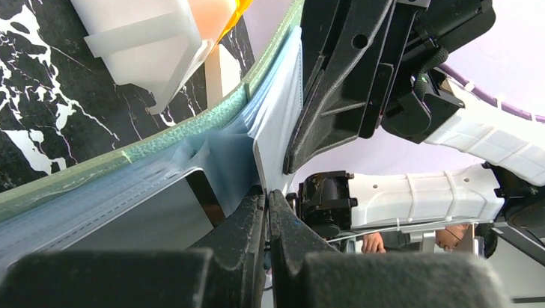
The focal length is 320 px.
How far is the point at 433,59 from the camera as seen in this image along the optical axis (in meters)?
0.27

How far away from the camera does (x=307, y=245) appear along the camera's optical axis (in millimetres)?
81

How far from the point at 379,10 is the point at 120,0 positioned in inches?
6.08

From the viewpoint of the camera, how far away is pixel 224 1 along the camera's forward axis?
28.8cm

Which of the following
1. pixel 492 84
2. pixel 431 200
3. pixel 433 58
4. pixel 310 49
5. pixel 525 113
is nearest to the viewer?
pixel 310 49

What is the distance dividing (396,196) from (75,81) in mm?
394

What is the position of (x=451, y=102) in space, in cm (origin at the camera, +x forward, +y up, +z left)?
(30.0, 4.8, -16.6)

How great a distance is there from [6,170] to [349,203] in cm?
37.8

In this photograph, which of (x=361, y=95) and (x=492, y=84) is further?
(x=492, y=84)

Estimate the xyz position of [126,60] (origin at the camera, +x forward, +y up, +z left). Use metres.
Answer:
(0.222, 0.064, 0.101)

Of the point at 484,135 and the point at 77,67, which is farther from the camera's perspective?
the point at 484,135

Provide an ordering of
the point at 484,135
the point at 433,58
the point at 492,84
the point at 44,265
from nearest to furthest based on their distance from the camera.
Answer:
the point at 44,265
the point at 433,58
the point at 484,135
the point at 492,84

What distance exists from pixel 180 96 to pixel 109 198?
244 mm

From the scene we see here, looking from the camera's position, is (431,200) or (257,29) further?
(257,29)

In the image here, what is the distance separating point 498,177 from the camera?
429 mm

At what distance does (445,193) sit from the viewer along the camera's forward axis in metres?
0.43

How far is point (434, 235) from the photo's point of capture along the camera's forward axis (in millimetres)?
806

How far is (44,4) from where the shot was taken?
0.19 meters

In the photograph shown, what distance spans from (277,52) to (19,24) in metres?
0.15

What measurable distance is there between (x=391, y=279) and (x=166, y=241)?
0.399ft

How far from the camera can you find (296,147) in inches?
6.28

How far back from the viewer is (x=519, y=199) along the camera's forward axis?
408 millimetres

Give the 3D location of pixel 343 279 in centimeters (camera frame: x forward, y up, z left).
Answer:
(3.2, -1.2, -0.7)
